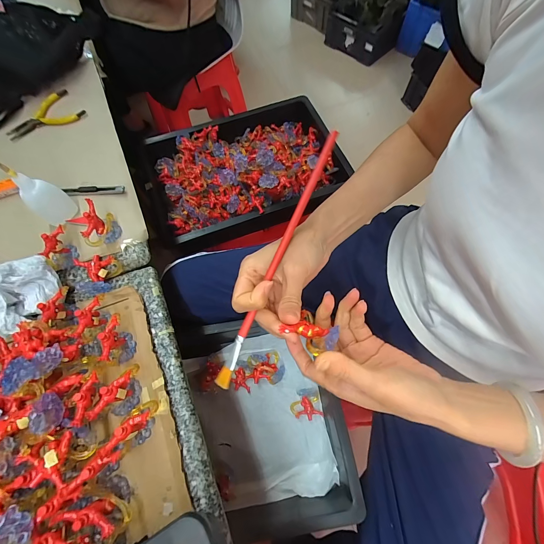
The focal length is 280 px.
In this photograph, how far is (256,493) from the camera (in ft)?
1.56

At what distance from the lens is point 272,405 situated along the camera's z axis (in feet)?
1.76

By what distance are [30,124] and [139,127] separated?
1.00 meters

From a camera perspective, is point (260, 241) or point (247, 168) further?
point (260, 241)

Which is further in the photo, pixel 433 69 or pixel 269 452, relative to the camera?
pixel 433 69

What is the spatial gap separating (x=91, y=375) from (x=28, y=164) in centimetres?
42.4

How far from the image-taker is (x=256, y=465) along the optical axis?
1.624 ft

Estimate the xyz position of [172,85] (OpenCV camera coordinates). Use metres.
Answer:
(-0.333, -0.624, 0.944)

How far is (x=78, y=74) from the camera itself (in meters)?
0.54

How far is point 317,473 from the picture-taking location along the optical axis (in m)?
0.48

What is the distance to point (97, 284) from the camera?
35.5 centimetres

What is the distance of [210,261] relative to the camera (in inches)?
19.20

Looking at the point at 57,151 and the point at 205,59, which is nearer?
the point at 57,151

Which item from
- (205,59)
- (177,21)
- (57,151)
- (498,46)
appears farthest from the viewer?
(205,59)

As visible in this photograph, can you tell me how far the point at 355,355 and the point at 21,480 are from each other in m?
0.32

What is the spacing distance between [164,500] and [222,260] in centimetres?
32.4

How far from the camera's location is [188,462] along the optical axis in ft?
0.97

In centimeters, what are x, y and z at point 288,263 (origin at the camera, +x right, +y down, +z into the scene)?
(1.5, -0.8, 25.8)

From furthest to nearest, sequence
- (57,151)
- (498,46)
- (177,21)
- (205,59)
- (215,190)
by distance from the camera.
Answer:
(205,59)
(177,21)
(215,190)
(57,151)
(498,46)

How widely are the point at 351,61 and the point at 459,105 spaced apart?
1741mm

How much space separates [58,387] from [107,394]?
5.3 centimetres

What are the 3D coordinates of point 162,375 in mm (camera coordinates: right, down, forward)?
(-124, 117, 320)

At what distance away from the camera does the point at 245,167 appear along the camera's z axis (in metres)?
0.60
